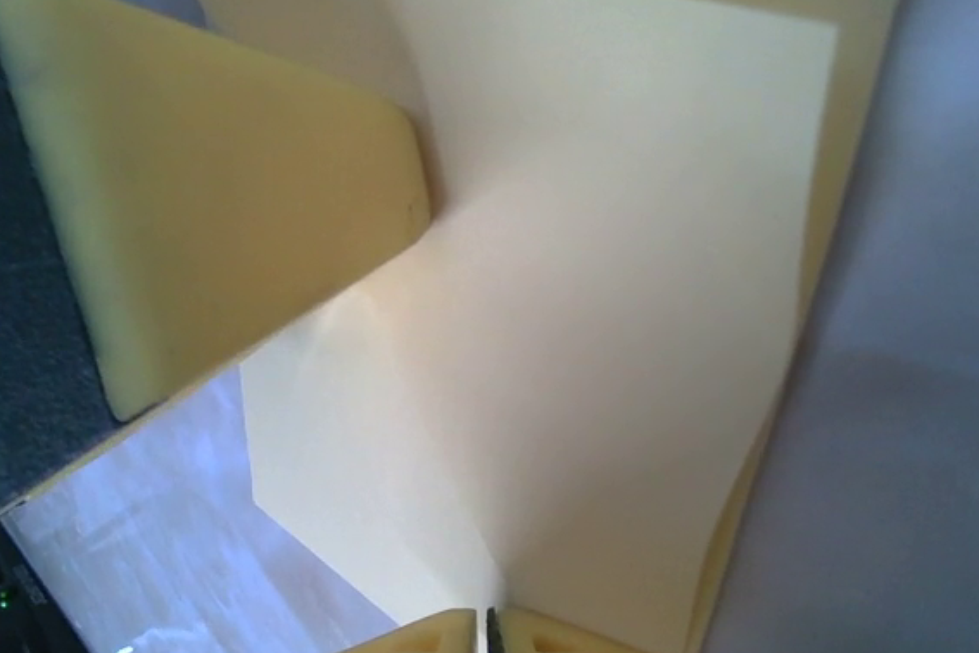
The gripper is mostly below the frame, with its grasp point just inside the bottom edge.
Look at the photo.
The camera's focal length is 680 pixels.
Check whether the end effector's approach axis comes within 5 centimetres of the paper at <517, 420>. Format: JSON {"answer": true}
